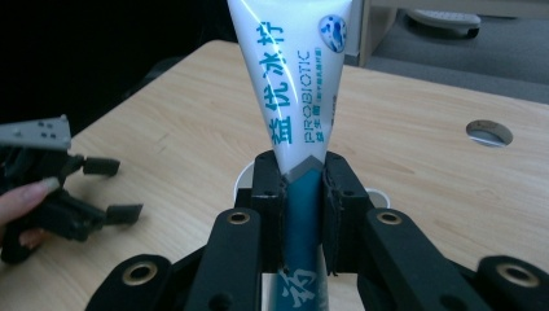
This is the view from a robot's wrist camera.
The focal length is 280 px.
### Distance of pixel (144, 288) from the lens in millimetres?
52

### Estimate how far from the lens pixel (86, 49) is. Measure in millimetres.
1245

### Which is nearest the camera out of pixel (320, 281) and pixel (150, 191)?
pixel (320, 281)

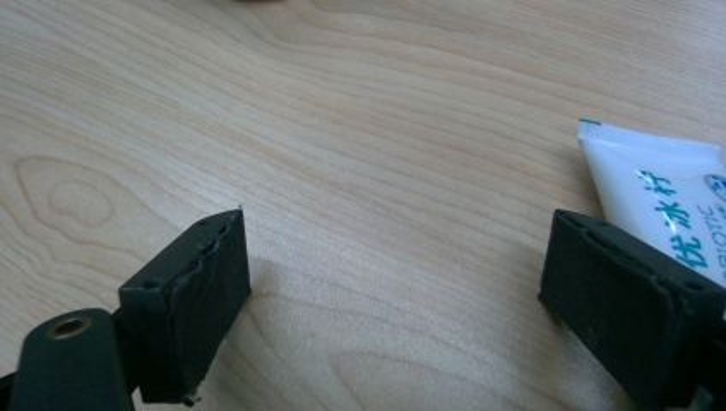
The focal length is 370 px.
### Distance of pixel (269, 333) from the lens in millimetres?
97

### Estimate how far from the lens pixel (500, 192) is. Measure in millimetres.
116

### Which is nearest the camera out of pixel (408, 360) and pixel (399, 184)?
pixel (408, 360)

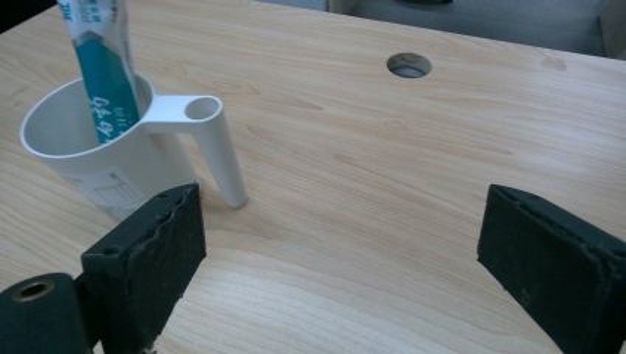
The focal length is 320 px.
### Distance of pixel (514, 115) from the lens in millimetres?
303

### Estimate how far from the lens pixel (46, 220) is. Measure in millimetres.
258

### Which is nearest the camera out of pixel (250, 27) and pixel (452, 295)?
pixel (452, 295)

